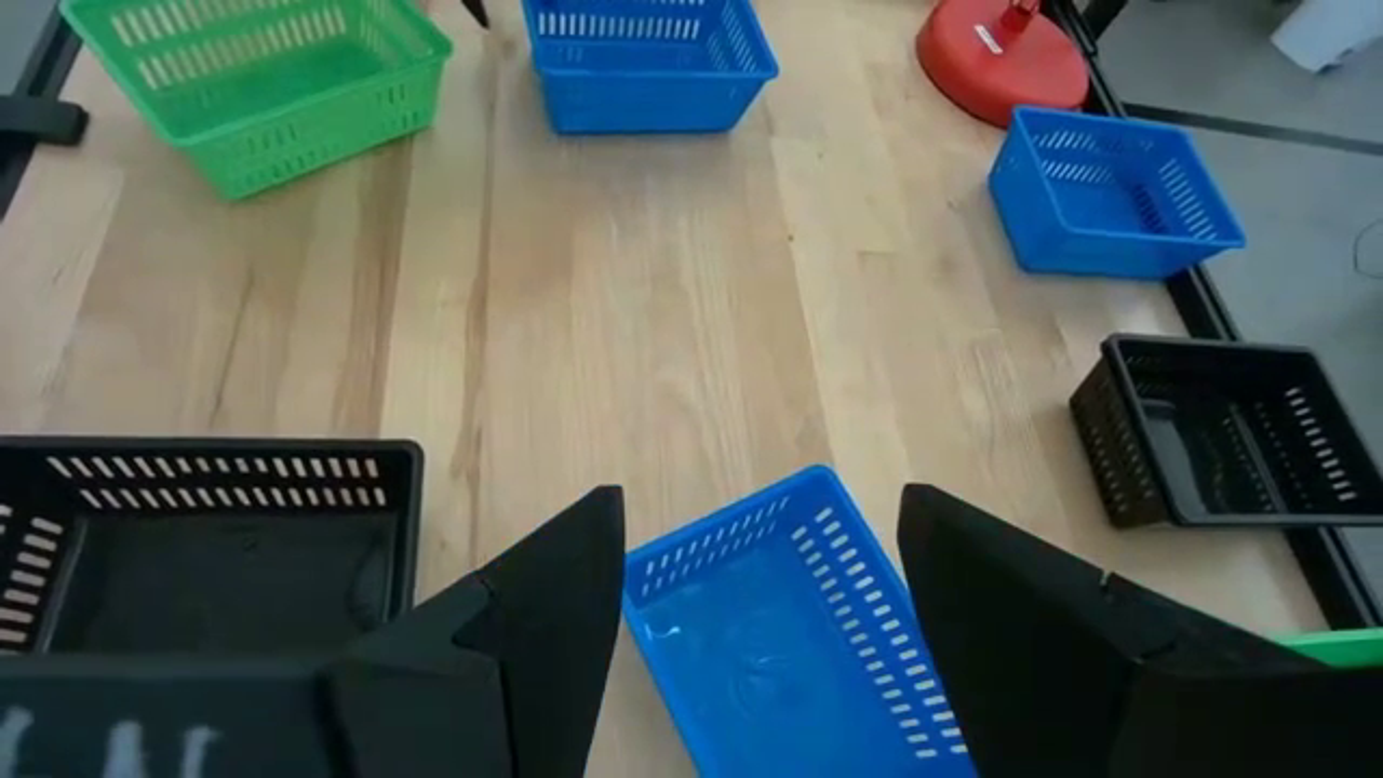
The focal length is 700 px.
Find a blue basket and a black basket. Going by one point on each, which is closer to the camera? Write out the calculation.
Blue basket: pixel (1103, 186), depth ≈ 53.9 cm
Black basket: pixel (1213, 420), depth ≈ 45.6 cm
Comparison: 45.6 < 53.9
Closer to the camera: black basket
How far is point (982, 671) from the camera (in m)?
0.081
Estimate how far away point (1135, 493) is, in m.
0.380
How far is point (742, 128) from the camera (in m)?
0.491
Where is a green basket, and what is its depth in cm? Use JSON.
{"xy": [275, 85], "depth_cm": 41.7}
